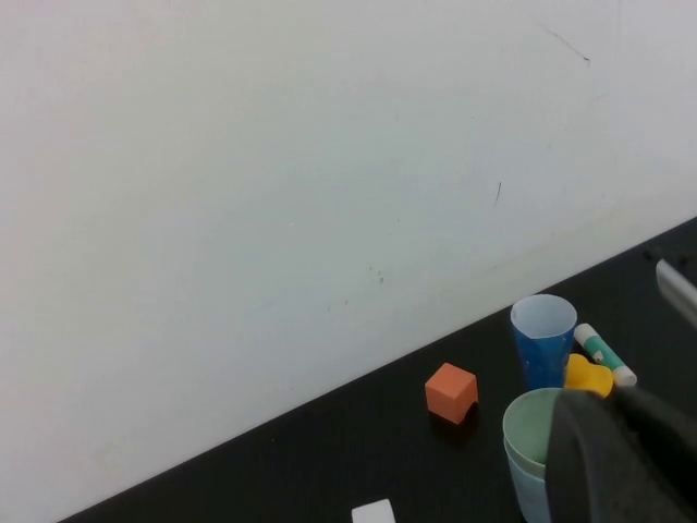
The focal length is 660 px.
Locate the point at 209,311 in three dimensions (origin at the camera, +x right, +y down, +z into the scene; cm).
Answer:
(-13.1, 4.0, 61.4)

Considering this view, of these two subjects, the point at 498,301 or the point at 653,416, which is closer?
the point at 653,416

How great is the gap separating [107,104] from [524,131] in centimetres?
41.1

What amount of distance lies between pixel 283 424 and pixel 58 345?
0.805ft

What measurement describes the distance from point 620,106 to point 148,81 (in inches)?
20.01

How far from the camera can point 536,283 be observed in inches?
31.88

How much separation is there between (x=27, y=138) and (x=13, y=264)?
0.100 metres

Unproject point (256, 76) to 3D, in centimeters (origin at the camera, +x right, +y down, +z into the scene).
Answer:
(-7.6, -15.4, 53.4)

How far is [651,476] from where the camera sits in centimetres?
8.5

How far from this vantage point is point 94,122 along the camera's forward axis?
49.4 centimetres

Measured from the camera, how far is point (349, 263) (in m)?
0.663

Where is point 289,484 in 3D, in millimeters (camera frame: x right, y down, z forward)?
(-59, 206, 633)

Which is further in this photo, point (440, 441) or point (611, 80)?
point (611, 80)

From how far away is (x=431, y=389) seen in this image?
656mm

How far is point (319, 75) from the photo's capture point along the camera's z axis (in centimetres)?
55.8

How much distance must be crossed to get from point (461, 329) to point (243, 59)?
411mm

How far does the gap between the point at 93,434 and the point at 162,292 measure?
0.154 meters

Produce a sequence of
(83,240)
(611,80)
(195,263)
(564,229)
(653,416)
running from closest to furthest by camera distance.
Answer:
(653,416), (83,240), (195,263), (611,80), (564,229)

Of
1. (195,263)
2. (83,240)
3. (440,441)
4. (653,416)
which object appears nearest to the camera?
(653,416)

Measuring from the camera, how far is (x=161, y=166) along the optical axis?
532mm

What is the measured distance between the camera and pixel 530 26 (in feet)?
2.077

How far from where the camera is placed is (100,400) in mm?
604
